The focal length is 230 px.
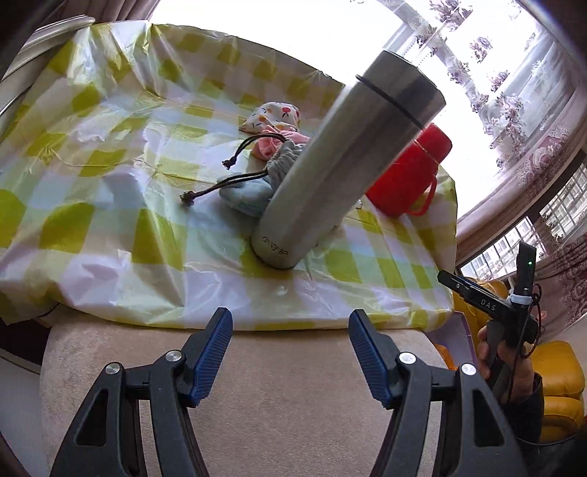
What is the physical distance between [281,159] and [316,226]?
0.272ft

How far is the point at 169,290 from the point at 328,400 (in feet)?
0.53

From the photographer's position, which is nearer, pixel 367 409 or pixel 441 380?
pixel 441 380

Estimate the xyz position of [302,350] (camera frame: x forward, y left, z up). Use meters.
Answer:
(0.185, -0.011, -0.085)

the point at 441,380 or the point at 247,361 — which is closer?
the point at 441,380

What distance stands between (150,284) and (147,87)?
420 millimetres

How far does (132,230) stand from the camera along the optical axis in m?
0.17

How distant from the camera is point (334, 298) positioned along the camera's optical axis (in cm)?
24.6

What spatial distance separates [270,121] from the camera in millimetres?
387

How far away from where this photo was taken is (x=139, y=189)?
0.624 ft

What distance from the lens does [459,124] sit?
0.64m

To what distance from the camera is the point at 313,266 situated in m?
0.27

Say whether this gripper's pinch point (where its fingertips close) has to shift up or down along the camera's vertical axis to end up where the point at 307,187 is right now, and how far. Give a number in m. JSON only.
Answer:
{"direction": "up", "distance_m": 0.084}

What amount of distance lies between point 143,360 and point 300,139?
330 millimetres

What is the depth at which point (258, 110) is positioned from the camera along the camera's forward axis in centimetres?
39.1

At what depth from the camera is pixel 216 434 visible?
0.11 metres

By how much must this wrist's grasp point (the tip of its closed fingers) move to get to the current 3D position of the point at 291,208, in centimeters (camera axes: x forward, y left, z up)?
(5.4, -0.2, 7.1)

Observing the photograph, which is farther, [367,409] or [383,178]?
[383,178]

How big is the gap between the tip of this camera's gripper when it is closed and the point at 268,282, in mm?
93

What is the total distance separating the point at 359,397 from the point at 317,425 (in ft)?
0.17

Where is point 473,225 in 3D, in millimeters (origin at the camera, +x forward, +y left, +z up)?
(1010, -1087, 161)

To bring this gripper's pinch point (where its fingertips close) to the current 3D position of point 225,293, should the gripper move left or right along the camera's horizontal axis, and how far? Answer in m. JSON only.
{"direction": "left", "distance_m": 0.055}

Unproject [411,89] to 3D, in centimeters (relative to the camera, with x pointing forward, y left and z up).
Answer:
(9.2, -7.1, 9.6)

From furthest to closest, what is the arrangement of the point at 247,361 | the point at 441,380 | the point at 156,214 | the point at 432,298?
the point at 432,298
the point at 156,214
the point at 247,361
the point at 441,380

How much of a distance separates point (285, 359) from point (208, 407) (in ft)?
0.25

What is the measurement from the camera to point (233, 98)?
0.44 m

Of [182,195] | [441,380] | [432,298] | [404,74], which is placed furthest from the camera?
[432,298]
